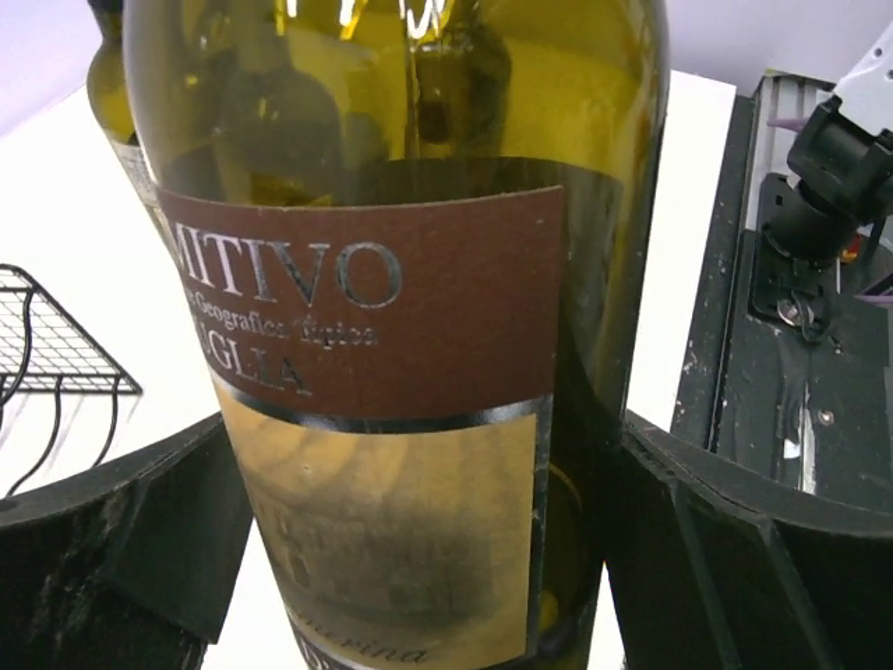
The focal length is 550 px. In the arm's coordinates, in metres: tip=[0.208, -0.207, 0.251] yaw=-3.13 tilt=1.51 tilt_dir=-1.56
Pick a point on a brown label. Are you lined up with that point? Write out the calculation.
Brown label: at (398, 313)
Spot straight below the gripper: (437, 594)
Error right in the image ≈ -0.001 m
Error up in the image ≈ -0.032 m, after correcting for the viewing angle (in raw pixels, the point is above the landing spot)
Image right, in the arm's axes = (cos(yaw), sin(yaw)) = (cos(-3.13), sin(-3.13)) = (-1.000, -0.012)
Image up, in the arm's axes = (-sin(yaw), cos(yaw)) = (0.012, -1.000)
Move = error right × image right + error up × image up = -0.001 × (-1.000, -0.012) + (-0.032) × (0.012, -1.000) = (0.001, 0.032) m
Target = tip + move = (0.208, -0.207) + (0.001, 0.032) = (0.209, -0.175) m
Distance to move = √(0.001² + 0.032²) = 0.032 m
Lined up (within 0.02 m)? 0.032 ≥ 0.02, so no
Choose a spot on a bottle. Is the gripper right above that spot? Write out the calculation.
Bottle: at (408, 184)
Spot straight below the gripper: (437, 594)
Error right in the image ≈ 0.001 m
Error up in the image ≈ -0.023 m, after correcting for the viewing angle (in raw pixels, the point is above the landing spot)
Image right, in the arm's axes = (cos(yaw), sin(yaw)) = (cos(-3.13), sin(-3.13)) = (-1.000, -0.012)
Image up, in the arm's axes = (-sin(yaw), cos(yaw)) = (0.012, -1.000)
Move = error right × image right + error up × image up = 0.001 × (-1.000, -0.012) + (-0.023) × (0.012, -1.000) = (-0.001, 0.023) m
Target = tip + move = (0.208, -0.207) + (-0.001, 0.023) = (0.207, -0.184) m
Distance to move = √((-0.001)² + 0.023²) = 0.023 m
Lined up (within 0.02 m)? 0.023 ≥ 0.02, so no
